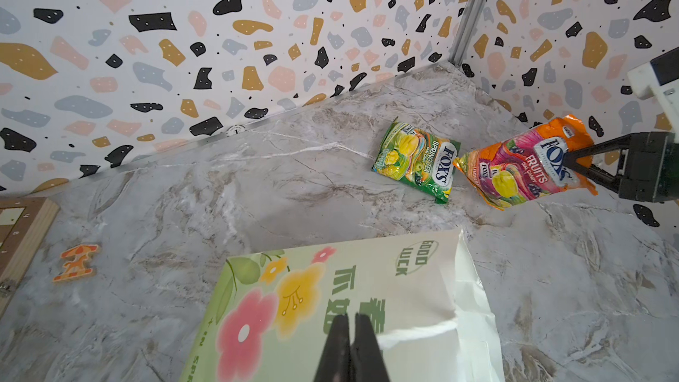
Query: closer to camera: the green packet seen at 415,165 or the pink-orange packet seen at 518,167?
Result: the pink-orange packet
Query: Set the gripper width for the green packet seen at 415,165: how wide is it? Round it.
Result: 6 inches
